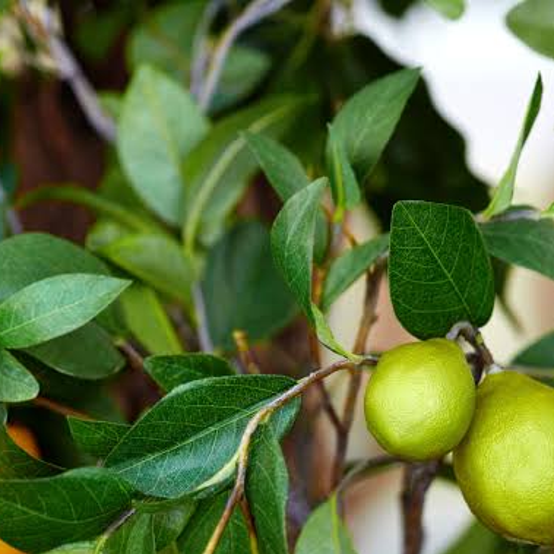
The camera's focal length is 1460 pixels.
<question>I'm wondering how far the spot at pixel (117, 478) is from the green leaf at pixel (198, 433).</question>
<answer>3.1 centimeters</answer>
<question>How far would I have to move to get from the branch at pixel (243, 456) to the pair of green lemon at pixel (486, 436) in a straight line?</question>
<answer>8.9 centimeters</answer>
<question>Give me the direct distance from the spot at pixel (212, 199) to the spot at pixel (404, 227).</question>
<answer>24.0 centimeters</answer>
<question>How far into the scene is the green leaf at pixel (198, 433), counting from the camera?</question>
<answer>50.4 centimeters</answer>
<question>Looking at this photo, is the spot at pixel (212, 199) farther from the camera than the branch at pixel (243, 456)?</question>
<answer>Yes</answer>
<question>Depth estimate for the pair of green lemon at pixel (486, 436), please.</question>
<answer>51.9 centimeters</answer>
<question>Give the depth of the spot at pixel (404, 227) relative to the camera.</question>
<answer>48.6 centimeters</answer>
